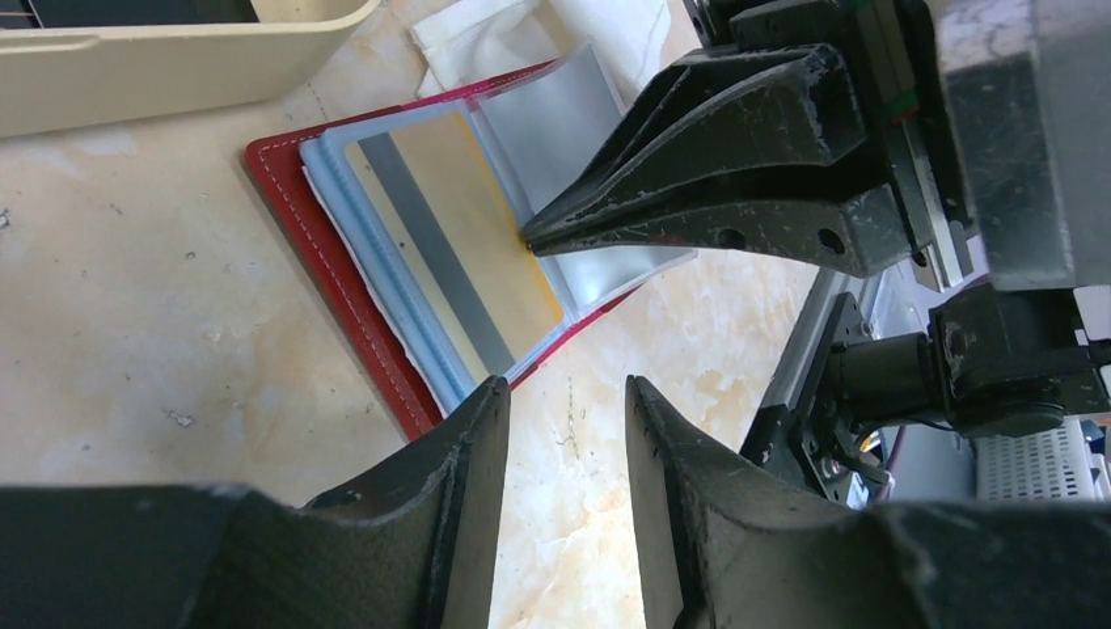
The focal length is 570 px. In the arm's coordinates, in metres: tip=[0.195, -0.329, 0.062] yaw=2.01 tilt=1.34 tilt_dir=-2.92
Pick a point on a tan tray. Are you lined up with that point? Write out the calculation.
Tan tray: pixel (83, 75)
Going straight down, the gripper lands at: (564, 388)
Error right in the image ≈ -0.111 m
Error up in the image ≈ 0.042 m
Image right, in the arm's axes = (cos(yaw), sin(yaw)) = (cos(2.01), sin(2.01)) = (-0.425, 0.905)
Image up, in the arm's axes = (-sin(yaw), cos(yaw)) = (-0.905, -0.425)
Move = error right × image right + error up × image up = -0.111 × (-0.425, 0.905) + 0.042 × (-0.905, -0.425) = (0.009, -0.118) m
New position = tip + move = (0.195, -0.329) + (0.009, -0.118) = (0.204, -0.447) m
Distance to move = √(0.009² + (-0.118)²) = 0.118 m
Lined up (within 0.02 m)? 0.118 ≥ 0.02, so no
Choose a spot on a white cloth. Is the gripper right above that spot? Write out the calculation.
White cloth: pixel (484, 38)
Going straight down, the gripper lands at: (564, 388)
Error right in the image ≈ -0.012 m
Error up in the image ≈ 0.144 m
Image right, in the arm's axes = (cos(yaw), sin(yaw)) = (cos(2.01), sin(2.01)) = (-0.425, 0.905)
Image up, in the arm's axes = (-sin(yaw), cos(yaw)) = (-0.905, -0.425)
Move = error right × image right + error up × image up = -0.012 × (-0.425, 0.905) + 0.144 × (-0.905, -0.425) = (-0.125, -0.072) m
New position = tip + move = (0.195, -0.329) + (-0.125, -0.072) = (0.070, -0.401) m
Distance to move = √((-0.125)² + (-0.072)²) = 0.144 m
Lined up (within 0.02 m)? 0.144 ≥ 0.02, so no
